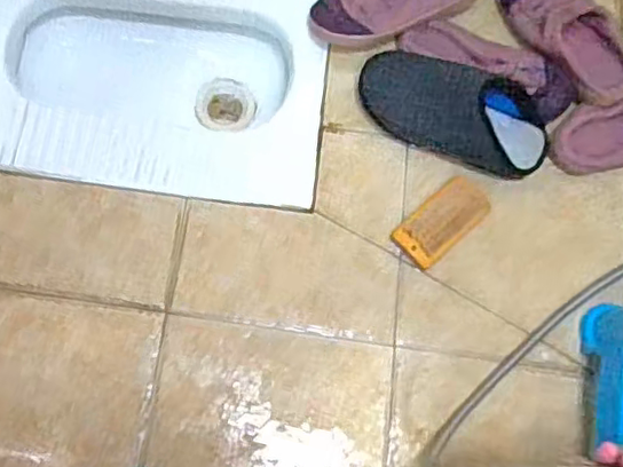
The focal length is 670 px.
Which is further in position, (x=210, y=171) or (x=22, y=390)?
(x=210, y=171)

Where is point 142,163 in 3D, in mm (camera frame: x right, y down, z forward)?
(-239, -100, 918)

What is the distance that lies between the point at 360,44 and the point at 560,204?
35.0 cm

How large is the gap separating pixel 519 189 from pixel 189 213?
447 mm

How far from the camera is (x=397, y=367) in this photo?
877 millimetres

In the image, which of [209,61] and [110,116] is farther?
[209,61]

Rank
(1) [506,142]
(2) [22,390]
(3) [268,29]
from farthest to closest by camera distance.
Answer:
(3) [268,29], (1) [506,142], (2) [22,390]

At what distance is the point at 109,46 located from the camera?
3.276 ft

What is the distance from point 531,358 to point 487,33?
0.450 metres

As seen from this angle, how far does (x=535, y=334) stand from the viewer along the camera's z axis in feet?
2.991

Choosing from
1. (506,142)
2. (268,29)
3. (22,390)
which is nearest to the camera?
(22,390)

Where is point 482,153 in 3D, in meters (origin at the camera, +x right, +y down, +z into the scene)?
(0.220, -0.106, 0.914)

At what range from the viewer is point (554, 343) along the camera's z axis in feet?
2.986

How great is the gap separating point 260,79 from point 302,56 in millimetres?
137

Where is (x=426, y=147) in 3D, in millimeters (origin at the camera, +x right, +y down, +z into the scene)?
(156, -121, 957)

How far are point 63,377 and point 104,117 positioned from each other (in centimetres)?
36.4

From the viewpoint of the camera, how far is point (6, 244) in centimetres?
85.3

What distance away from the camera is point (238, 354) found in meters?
0.866

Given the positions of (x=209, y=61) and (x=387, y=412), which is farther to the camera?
(x=209, y=61)

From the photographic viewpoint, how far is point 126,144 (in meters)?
0.916

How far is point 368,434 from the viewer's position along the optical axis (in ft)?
2.774

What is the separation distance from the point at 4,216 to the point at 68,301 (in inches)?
5.91

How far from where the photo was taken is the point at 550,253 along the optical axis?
940mm
